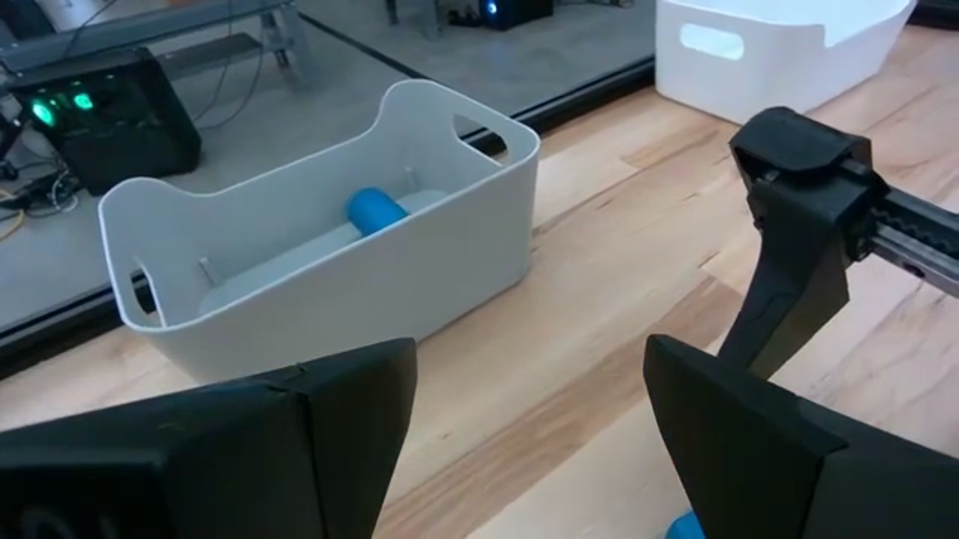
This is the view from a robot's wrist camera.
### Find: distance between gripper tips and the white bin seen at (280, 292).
It measures 11.5 cm.

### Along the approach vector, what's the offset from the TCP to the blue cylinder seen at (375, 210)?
21.3 cm in the pointing direction.

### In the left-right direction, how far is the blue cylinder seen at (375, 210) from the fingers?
Maybe 8.2 cm to the left.

